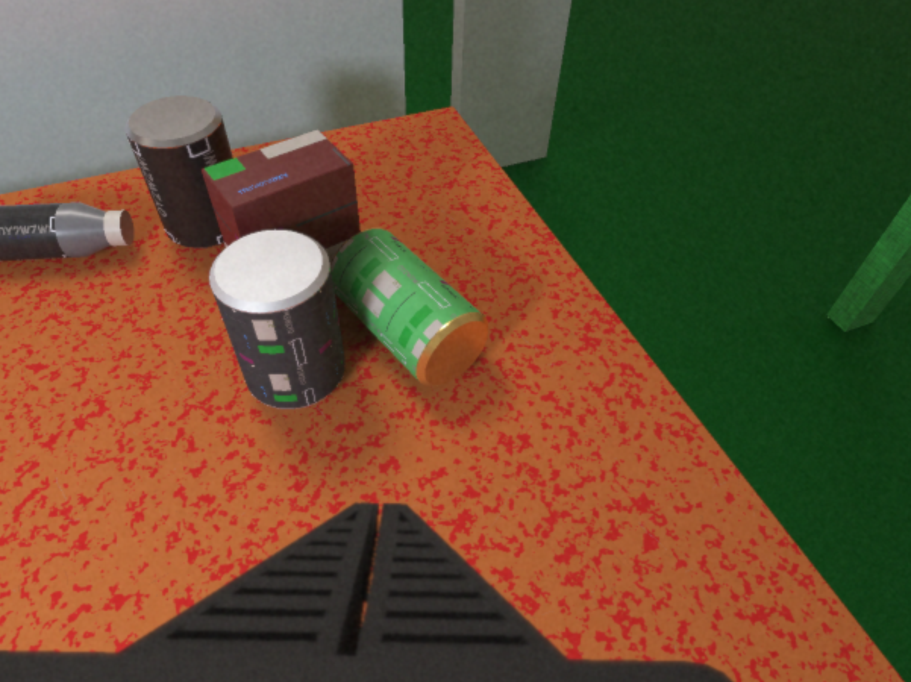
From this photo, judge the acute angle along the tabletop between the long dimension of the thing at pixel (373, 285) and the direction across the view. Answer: ~50°.
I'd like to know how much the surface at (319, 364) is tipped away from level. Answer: ~90°.
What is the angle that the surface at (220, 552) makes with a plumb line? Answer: ~90°.
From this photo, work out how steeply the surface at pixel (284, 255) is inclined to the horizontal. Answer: ~0°.
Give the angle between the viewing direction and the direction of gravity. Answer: ~40°.
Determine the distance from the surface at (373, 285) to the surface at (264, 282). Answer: ~9.3 centimetres.
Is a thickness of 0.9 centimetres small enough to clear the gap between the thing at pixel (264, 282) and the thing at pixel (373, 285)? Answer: Yes.
